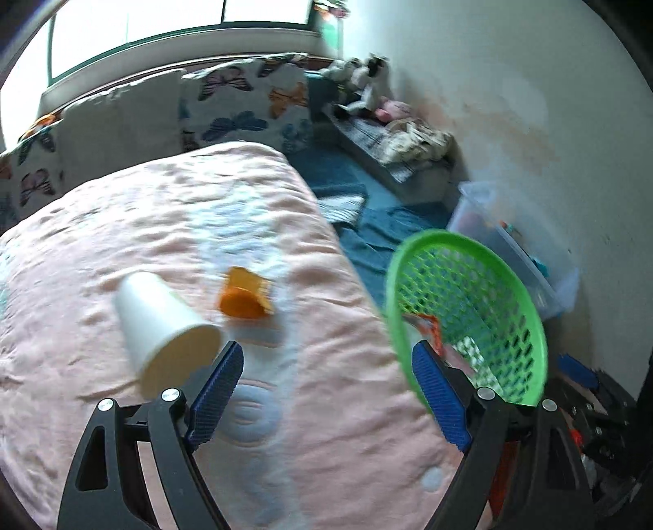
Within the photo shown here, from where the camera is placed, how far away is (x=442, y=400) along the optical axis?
80 millimetres

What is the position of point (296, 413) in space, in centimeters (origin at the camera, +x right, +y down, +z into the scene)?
(-2.2, 10.3, 17.1)

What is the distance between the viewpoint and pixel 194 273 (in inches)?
8.99

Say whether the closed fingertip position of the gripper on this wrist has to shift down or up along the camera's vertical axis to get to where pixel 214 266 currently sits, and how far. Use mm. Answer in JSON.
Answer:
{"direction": "up", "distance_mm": 46}

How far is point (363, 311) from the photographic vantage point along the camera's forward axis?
233mm

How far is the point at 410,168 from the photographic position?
801 millimetres

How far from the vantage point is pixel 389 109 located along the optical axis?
2.895 ft

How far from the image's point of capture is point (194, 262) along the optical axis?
236 mm

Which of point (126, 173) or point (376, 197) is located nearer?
point (126, 173)

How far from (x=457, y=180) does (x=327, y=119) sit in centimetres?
69.7

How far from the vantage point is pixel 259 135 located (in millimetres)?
892

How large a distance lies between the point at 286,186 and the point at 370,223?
0.482m

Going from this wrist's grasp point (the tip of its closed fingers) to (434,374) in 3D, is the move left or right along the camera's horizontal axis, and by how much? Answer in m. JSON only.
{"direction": "right", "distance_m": 0.044}

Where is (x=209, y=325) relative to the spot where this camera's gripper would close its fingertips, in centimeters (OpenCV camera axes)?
(-7.4, -0.4, 1.6)

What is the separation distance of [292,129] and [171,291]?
3.403 feet

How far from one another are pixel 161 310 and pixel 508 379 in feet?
1.382

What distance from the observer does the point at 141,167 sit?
12.77 inches

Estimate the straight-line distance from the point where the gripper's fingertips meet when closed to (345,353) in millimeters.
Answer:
82

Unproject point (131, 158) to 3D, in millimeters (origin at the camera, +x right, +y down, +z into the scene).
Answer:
(-737, -452, 662)

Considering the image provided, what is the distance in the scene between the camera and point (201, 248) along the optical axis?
0.249 meters

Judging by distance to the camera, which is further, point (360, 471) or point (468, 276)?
point (468, 276)

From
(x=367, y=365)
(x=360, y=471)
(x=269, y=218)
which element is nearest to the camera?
(x=360, y=471)

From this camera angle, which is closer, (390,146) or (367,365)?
(367,365)

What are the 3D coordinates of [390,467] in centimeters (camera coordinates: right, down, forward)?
(5.1, 14.9, 15.1)

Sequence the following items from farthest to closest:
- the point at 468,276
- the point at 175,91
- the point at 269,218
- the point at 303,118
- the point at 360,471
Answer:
the point at 303,118
the point at 175,91
the point at 468,276
the point at 269,218
the point at 360,471

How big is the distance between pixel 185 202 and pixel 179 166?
0.106 meters

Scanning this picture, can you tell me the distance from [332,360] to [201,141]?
991 mm
